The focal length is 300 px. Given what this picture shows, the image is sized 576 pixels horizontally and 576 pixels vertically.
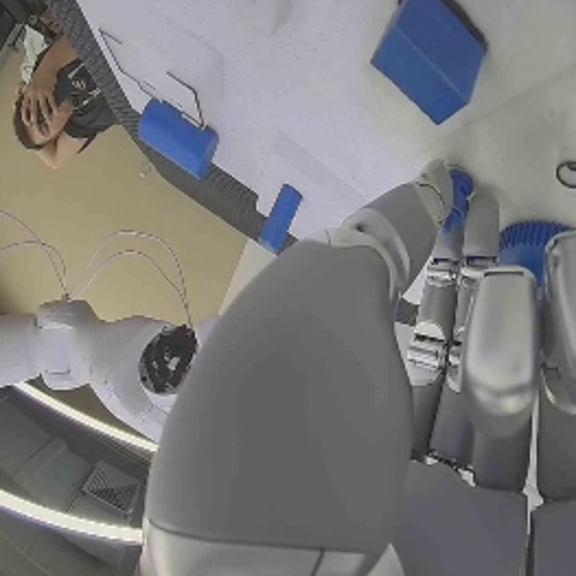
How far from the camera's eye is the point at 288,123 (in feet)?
0.493

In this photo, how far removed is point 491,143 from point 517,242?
0.042 metres

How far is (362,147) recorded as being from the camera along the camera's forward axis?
0.418 ft

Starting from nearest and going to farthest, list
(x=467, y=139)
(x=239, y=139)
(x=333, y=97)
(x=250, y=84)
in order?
(x=467, y=139)
(x=333, y=97)
(x=250, y=84)
(x=239, y=139)

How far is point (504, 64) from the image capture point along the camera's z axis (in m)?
0.050

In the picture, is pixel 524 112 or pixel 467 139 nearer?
pixel 524 112

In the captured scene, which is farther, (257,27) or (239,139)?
(239,139)

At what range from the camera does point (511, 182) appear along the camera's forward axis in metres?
0.085

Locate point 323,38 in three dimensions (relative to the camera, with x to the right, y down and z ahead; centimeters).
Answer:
(0.8, -6.4, 8.4)

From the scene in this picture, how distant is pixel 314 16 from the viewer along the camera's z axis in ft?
0.263

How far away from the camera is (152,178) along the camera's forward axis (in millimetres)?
1864

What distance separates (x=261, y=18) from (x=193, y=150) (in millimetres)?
149

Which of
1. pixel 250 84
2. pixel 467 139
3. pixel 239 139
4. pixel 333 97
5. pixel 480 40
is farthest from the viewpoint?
pixel 239 139

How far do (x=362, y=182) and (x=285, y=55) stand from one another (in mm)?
71

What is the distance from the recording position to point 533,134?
0.205ft

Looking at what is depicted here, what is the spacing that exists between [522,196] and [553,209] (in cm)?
1.3

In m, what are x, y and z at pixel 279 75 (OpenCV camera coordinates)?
(-0.007, -0.073, 0.119)

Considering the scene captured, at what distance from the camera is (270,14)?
0.086 m

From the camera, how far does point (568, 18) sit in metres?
0.031

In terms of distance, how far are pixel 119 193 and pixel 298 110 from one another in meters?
2.016

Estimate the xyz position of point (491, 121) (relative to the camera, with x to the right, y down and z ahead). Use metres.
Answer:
(0.060, -0.042, 0.071)

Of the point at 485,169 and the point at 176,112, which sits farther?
the point at 176,112

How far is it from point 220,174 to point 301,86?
0.865 ft
